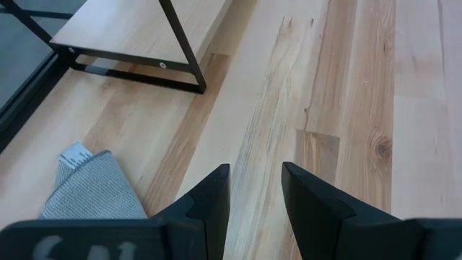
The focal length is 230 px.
[request] How far is it, along the gripper's heading, from the fingertips to the grey cloth at (94, 189)? No need to be exact.
[reply] Close to 70 mm.
[request] Horizontal and vertical move so the jaws point at the grey cloth at (94, 189)? No need to be exact.
[reply] 127 mm left and 56 mm down should do it.
